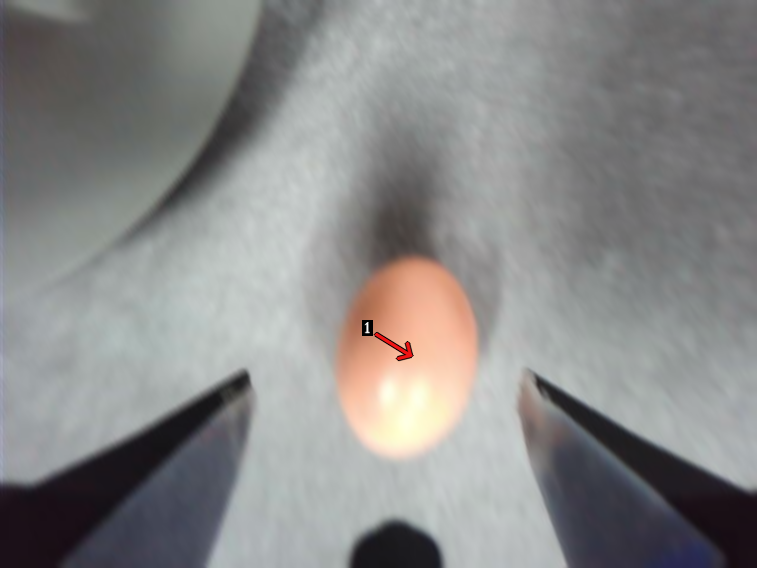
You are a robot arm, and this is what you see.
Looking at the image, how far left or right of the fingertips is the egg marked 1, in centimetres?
0.6 to the right
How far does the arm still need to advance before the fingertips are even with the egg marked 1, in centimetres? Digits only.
1.7
